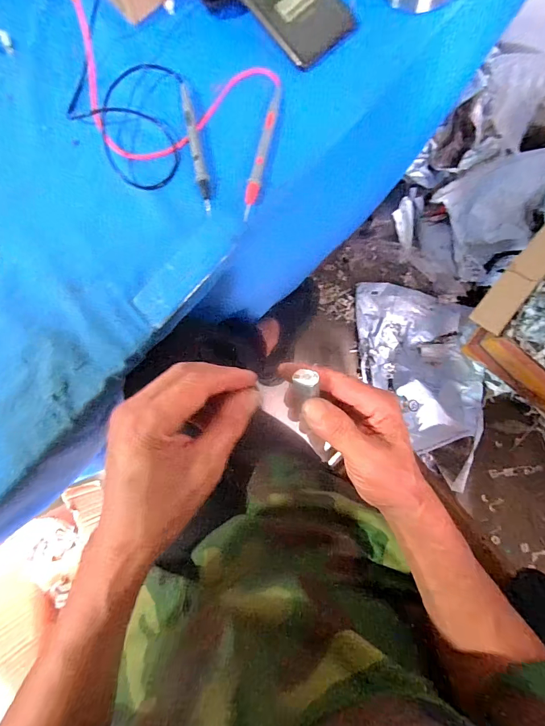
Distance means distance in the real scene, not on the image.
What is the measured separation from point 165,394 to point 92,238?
0.255m

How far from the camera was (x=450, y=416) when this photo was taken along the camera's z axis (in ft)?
2.757

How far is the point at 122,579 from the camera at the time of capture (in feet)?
0.750

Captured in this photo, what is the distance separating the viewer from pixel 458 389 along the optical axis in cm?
87.9

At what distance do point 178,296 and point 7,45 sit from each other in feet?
1.232

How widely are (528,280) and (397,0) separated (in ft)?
1.825

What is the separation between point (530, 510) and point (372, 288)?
64.9 cm

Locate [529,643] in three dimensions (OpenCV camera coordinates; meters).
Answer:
(0.192, 0.209, 0.277)

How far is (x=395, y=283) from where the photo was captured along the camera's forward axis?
988 mm

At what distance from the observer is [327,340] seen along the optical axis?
3.283 feet

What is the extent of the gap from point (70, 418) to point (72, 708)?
22.6 centimetres

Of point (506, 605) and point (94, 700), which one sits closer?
point (94, 700)

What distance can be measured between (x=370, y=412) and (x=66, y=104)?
45.8 centimetres

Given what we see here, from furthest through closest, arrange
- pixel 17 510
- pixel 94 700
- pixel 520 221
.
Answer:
pixel 520 221, pixel 17 510, pixel 94 700

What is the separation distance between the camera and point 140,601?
352 mm

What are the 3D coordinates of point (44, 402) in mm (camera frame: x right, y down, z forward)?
(-226, 39, 368)

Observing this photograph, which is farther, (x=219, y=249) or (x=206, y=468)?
(x=219, y=249)

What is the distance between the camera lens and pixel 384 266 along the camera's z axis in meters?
0.981

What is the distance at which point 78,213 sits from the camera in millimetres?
399

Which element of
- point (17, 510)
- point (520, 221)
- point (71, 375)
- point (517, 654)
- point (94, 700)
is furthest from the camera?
point (520, 221)

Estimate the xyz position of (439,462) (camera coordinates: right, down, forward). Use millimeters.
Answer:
(387, 232, 863)

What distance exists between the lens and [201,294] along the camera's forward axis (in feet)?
1.263
